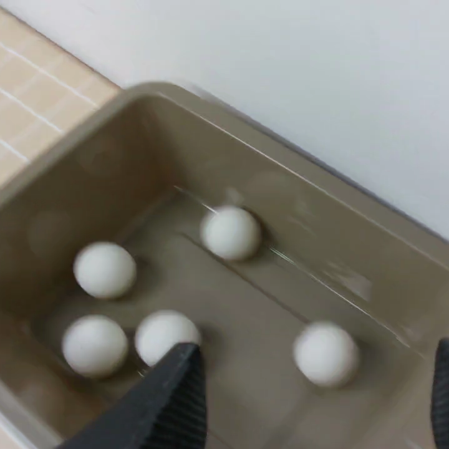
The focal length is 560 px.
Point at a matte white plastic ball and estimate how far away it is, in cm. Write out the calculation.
Location: (105, 267)
Edges: (83, 248), (126, 291)
Span in the image = sqrt((126 - 83)^2 + (291 - 248)^2) = 61 px
True span: about 4.4 cm
Distance from the camera = focal length * true span / span in the image = 560 * 4.4 / 61 = 40.4 cm
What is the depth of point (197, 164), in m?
0.437
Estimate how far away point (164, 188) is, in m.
0.477
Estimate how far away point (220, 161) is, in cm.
41.3
